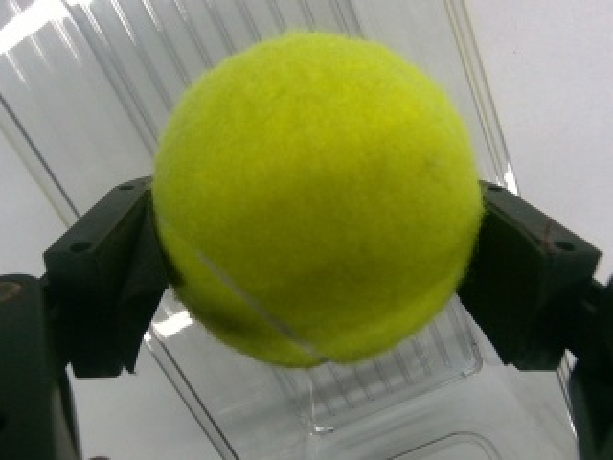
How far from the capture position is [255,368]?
0.641ft

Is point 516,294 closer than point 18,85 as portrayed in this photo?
Yes

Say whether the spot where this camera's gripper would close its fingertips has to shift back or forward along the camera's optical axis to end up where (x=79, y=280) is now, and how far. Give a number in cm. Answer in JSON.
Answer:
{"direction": "back", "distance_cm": 3.7}

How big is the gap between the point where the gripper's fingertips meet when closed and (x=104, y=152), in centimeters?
9.8

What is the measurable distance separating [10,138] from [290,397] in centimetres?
16.5

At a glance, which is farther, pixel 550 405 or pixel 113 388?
pixel 550 405

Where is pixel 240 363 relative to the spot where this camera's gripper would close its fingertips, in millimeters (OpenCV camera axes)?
(-31, 67, 86)

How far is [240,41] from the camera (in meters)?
0.151

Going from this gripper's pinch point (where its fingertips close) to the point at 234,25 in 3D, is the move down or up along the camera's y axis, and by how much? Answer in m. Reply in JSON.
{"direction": "up", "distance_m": 0.070}

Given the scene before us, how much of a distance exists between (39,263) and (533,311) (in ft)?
0.597

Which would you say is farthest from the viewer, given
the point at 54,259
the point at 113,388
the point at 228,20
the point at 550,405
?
the point at 550,405

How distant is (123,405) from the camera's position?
0.195 m

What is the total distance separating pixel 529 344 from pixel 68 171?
0.542ft

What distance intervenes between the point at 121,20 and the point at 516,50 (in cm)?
14.8

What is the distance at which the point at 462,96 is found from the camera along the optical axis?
0.165 m

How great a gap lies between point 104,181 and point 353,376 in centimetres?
14.3

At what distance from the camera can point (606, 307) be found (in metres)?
0.074

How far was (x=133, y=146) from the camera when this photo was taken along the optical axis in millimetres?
160

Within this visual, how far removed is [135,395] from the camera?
0.635 ft

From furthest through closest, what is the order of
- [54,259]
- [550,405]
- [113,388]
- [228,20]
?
[550,405] > [113,388] > [228,20] > [54,259]

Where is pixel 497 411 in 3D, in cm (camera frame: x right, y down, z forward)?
(9.7, 9.2, 21.5)

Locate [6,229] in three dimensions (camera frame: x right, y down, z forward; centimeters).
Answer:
(-12.4, 0.0, 16.6)

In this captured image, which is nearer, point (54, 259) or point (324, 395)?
point (54, 259)

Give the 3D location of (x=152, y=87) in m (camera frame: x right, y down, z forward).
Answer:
(-0.058, -0.054, 0.153)

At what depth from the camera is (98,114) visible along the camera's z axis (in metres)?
0.155

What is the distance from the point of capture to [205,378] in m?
0.194

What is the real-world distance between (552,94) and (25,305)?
18.8 cm
